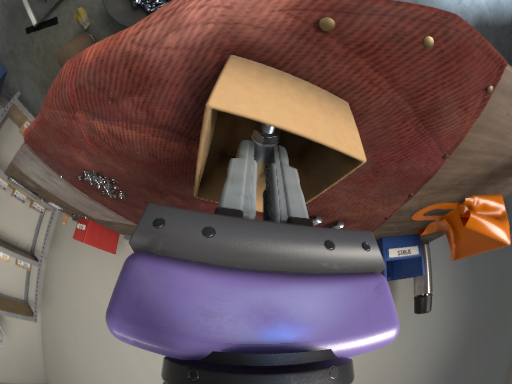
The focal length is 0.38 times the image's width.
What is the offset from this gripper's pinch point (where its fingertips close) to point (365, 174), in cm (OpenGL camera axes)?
(12.4, -0.6, -4.9)

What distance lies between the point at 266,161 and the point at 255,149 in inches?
0.71

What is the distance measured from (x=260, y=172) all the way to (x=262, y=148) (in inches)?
1.35

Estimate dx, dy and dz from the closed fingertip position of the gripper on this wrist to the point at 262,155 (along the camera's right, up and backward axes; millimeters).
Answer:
(1, 0, 12)

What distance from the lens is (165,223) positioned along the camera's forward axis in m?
0.060

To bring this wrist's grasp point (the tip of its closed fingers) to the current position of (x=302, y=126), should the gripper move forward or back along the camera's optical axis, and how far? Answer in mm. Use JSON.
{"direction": "back", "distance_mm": 64}

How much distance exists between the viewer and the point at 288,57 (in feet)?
0.324

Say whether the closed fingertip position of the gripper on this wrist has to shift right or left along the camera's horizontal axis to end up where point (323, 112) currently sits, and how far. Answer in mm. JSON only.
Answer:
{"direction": "right", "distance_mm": 36}

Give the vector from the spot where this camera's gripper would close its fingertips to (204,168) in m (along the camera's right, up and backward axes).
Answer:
(-0.051, -0.005, -0.024)

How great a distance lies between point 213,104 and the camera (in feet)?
0.247

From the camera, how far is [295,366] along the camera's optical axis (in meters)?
0.030

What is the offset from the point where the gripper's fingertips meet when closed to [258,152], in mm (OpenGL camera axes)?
(-1, 2, 14)

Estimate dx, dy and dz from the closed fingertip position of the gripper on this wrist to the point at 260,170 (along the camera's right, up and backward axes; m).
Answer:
(0.000, -0.009, -0.009)

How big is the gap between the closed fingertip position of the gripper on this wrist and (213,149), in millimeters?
58

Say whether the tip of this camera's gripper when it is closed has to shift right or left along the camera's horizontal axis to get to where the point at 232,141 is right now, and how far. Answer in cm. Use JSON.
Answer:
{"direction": "left", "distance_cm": 2.5}

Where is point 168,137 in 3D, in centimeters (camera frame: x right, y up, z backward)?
(-8.9, 5.5, -17.7)

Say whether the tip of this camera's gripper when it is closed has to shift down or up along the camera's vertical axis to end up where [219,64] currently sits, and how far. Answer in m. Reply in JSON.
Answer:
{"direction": "up", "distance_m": 0.057}

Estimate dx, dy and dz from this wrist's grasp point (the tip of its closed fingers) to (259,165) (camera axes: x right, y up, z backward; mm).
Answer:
(-1, -6, -1)

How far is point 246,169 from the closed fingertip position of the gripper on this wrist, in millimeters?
45
